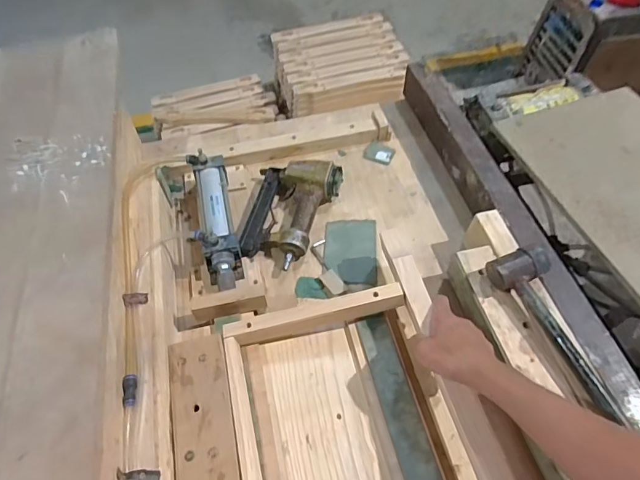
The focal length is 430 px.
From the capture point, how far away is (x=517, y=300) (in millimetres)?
651

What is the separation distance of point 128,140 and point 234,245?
13.20 inches

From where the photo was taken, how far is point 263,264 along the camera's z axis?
0.767 meters

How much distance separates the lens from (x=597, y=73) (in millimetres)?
2033

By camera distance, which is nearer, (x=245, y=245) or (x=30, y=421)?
(x=30, y=421)

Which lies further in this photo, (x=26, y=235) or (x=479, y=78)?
(x=479, y=78)

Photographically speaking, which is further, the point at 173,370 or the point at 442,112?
the point at 442,112

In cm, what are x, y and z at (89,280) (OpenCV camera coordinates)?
(-32.1, 5.7, 57.3)

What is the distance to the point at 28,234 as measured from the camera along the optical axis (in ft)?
2.006

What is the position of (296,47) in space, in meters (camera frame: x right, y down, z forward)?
(-0.105, -0.847, 1.884)

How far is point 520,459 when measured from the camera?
0.593 m

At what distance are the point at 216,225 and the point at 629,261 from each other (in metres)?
0.618

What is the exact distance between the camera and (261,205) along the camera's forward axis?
0.794 metres

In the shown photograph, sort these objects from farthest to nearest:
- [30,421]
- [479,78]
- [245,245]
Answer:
[479,78] → [245,245] → [30,421]

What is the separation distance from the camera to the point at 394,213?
2.746 ft

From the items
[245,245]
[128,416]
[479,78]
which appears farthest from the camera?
[479,78]

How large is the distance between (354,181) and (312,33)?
132.7 cm

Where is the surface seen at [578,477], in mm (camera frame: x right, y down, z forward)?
(232, 215, 409)

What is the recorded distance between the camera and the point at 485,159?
803 mm

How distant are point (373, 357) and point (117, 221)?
0.458 metres

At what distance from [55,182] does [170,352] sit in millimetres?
347

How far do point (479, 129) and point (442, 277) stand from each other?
0.320 meters

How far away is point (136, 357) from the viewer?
0.580 m
